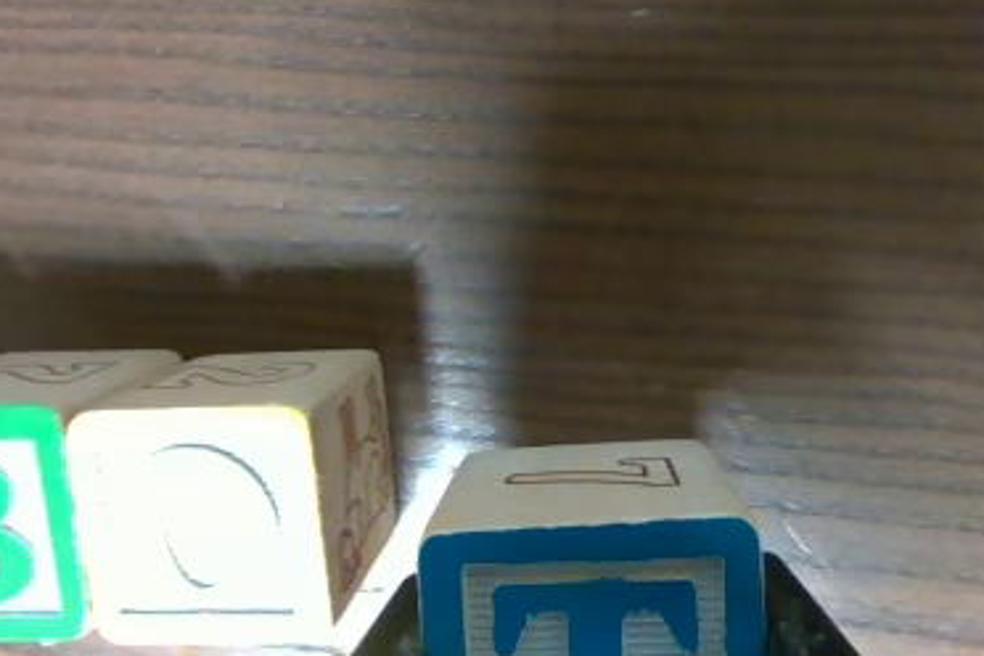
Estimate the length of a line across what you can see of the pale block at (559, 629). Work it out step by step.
Physical size ≈ 2.9 cm
Edge pixels: (425, 632), (764, 625)
Size in pixels = √((764 − 425)² + (632 − 625)²) = 339 px
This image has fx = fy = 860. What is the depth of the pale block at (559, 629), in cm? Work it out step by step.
Depth = focal length × physical size ÷ size in pixels = 860 × 2.9 ÷ 339 = 7.4 cm
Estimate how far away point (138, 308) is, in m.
0.13
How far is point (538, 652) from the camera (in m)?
0.07
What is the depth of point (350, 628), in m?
0.14
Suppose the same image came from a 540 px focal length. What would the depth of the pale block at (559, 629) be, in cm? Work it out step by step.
Depth = focal length × physical size ÷ size in pixels = 540 × 2.9 ÷ 339 = 4.6 cm
